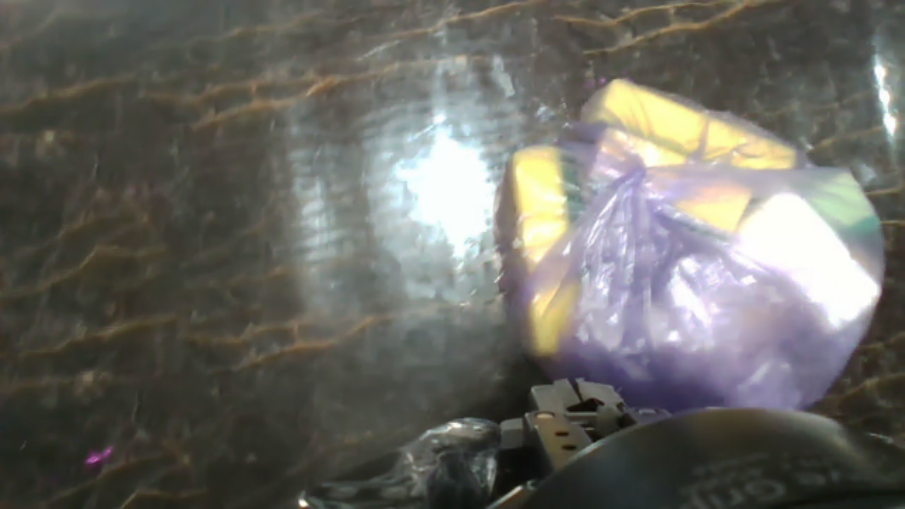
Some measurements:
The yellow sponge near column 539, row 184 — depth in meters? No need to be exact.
0.31 meters
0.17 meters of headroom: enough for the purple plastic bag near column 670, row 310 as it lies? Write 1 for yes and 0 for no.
1
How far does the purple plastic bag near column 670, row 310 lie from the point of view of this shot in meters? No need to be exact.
0.27 meters
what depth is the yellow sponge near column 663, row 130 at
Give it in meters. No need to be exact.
0.30 meters
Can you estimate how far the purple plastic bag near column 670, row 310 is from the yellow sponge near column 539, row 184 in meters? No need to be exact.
0.09 meters
